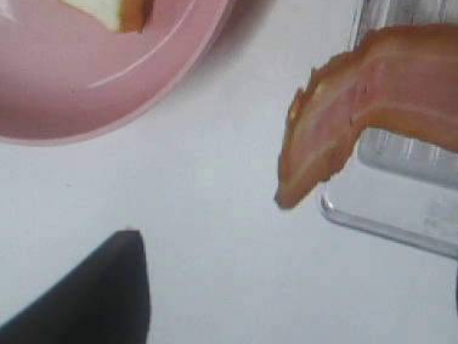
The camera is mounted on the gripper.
Which side should the gripper move toward to decrease its distance from the plate at x=15, y=66?
Answer:
left
Would the gripper's fingertips pass the plate at x=15, y=66 on a forward move of 9 cm?
Answer:
no
